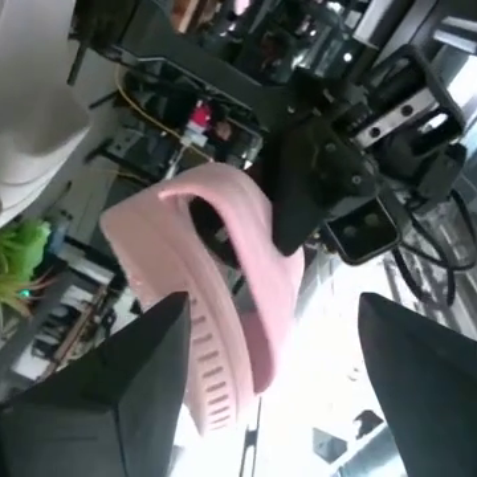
Input: How far are the tips of the gripper jaws from the pink slide?
A) 0.03m
B) 0.13m
C) 0.08m
D) 0.05m
Output: C
